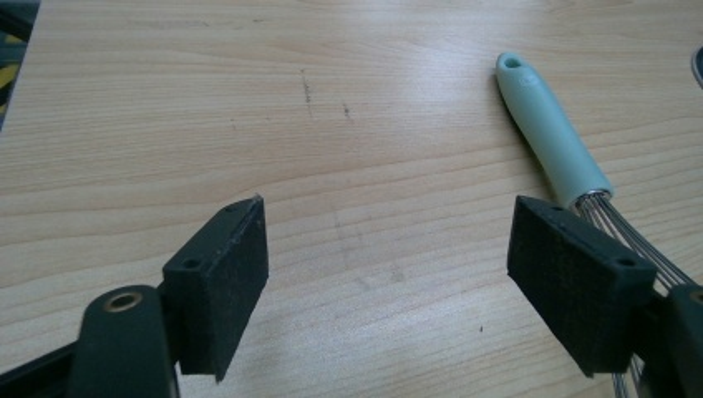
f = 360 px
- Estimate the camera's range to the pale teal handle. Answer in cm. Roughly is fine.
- The distance from the camera to the pale teal handle is 17 cm.
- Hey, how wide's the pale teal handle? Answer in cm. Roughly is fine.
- From the image, the width of the pale teal handle is estimated at 2 cm.
